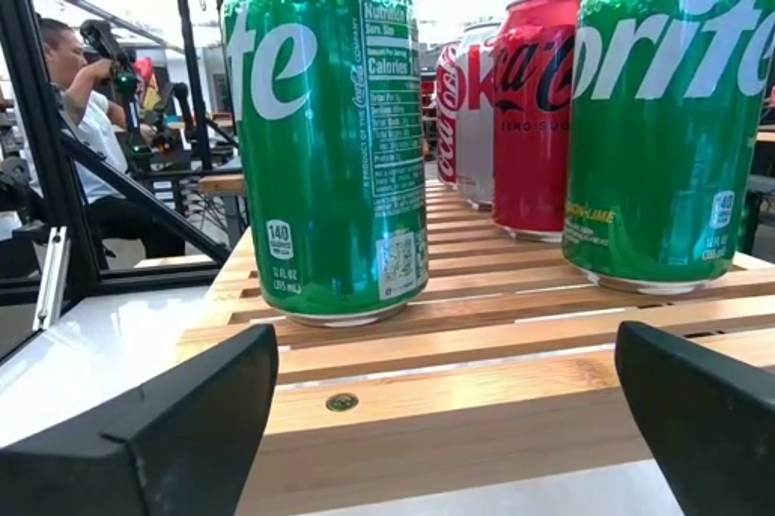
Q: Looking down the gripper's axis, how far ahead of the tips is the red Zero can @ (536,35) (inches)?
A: About 6.6 inches.
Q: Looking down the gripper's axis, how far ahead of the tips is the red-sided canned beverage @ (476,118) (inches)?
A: About 10.3 inches.
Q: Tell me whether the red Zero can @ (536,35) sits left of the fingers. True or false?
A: False.
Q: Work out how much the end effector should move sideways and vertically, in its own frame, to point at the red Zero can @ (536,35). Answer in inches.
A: 2.1 inches to the right, then 3.2 inches up.
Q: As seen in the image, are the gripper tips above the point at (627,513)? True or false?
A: True.
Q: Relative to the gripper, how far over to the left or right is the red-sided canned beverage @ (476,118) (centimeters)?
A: 3.9 centimeters to the right.
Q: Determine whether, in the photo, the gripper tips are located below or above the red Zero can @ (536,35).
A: Below.
